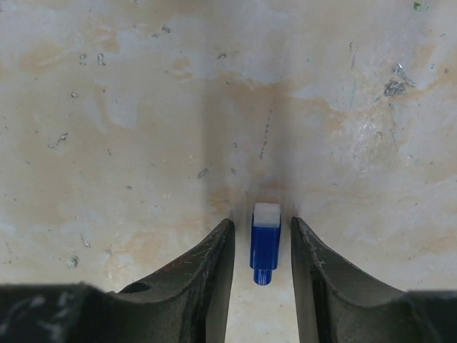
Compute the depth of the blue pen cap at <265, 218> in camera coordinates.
14.3 cm
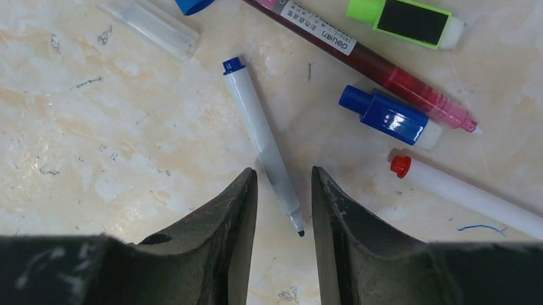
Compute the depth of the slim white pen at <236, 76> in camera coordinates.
13.7 cm
